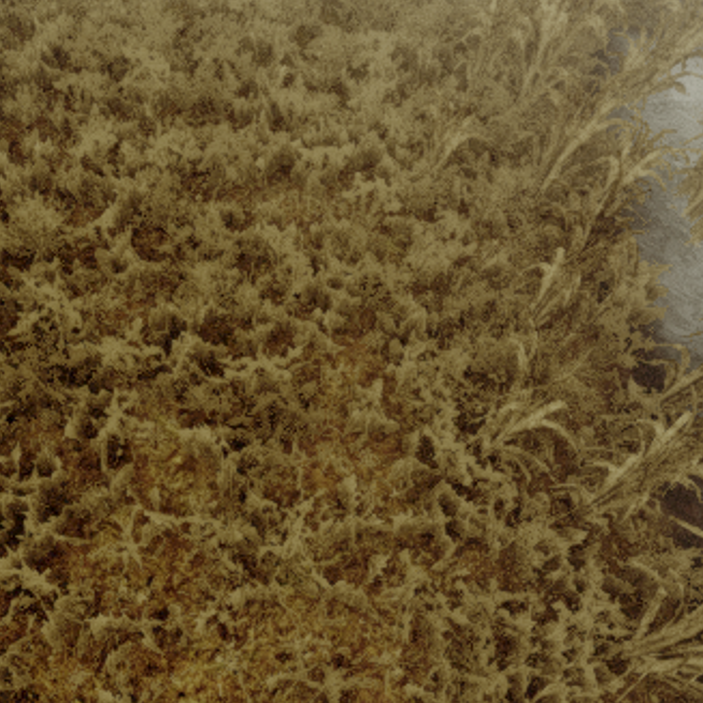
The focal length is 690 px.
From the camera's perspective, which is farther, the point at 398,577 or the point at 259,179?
the point at 259,179

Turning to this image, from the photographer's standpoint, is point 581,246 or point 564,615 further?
point 581,246

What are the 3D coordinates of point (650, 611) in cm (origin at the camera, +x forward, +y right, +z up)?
(449, 173, -148)

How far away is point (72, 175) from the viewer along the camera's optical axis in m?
5.78

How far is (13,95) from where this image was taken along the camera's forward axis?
6.34 meters

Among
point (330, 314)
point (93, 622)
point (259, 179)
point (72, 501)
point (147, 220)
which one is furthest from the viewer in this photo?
point (259, 179)

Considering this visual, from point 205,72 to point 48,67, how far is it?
61.2 inches

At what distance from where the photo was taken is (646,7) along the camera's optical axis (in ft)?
27.6

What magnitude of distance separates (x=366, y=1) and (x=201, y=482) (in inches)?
222

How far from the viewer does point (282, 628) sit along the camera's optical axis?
4695mm

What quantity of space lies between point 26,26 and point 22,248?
297cm

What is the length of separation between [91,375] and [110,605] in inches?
64.7

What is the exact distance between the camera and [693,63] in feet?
27.5

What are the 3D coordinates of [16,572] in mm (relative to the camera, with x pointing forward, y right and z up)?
(4142, -1993, -1279)

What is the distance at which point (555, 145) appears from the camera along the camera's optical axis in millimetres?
6167

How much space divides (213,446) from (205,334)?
1035 mm

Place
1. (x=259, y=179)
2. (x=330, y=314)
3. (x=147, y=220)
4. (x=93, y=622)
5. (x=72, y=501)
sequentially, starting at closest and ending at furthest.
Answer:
1. (x=93, y=622)
2. (x=72, y=501)
3. (x=330, y=314)
4. (x=147, y=220)
5. (x=259, y=179)

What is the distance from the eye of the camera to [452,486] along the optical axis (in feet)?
17.4

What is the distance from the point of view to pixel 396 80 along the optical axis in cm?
692

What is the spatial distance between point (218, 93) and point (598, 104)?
351cm

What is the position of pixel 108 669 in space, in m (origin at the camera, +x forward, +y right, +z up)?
(4.29, -1.46, -1.85)

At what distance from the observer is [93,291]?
18.2 ft

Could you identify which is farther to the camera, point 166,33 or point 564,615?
point 166,33
